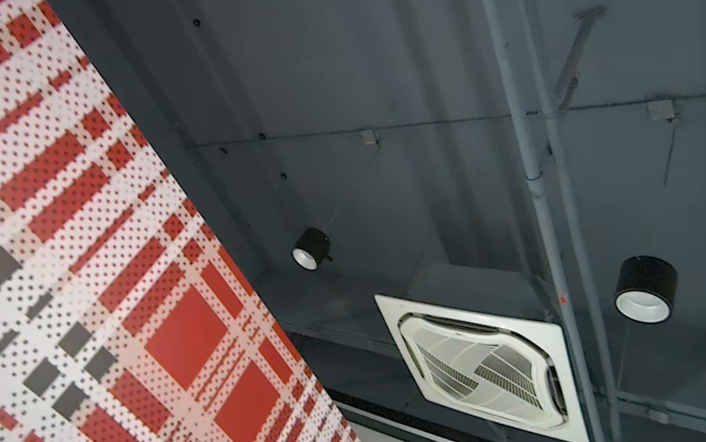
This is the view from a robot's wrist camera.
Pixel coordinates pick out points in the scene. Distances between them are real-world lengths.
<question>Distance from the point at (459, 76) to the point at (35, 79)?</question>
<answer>~241.4 centimeters.</answer>
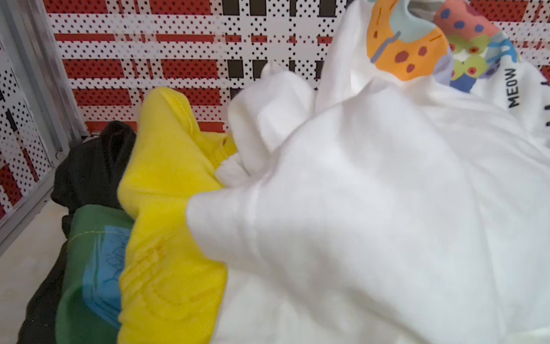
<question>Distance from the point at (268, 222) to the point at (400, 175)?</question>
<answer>~4.4 centimeters.</answer>
